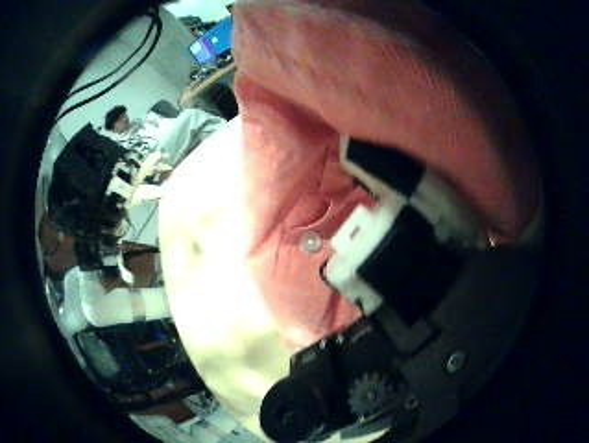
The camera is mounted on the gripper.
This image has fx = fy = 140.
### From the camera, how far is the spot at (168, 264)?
About 28.8 cm.

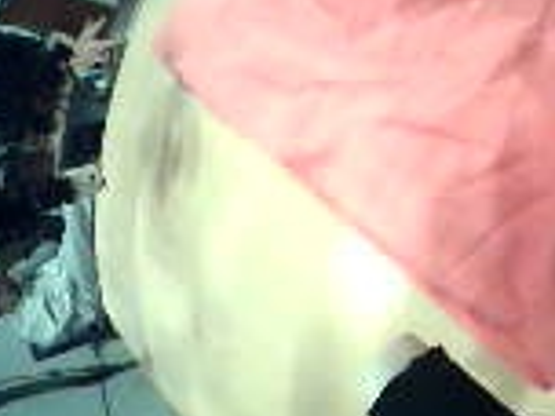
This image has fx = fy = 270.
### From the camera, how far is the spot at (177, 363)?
About 38.0 cm.

